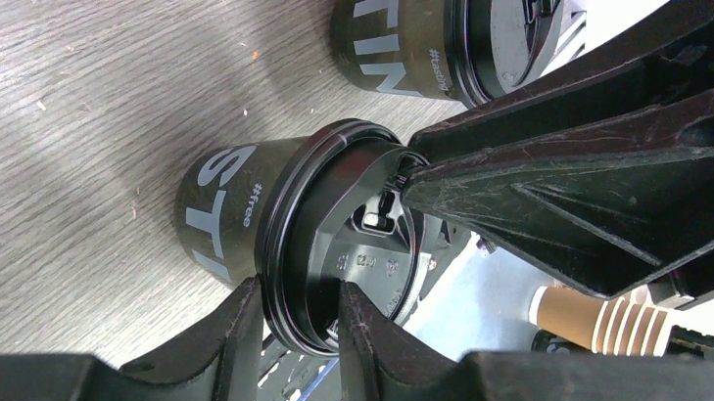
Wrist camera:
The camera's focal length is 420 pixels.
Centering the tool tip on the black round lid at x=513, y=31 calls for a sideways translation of 10 cm to the right.
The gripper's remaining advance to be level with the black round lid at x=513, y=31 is 12 cm.
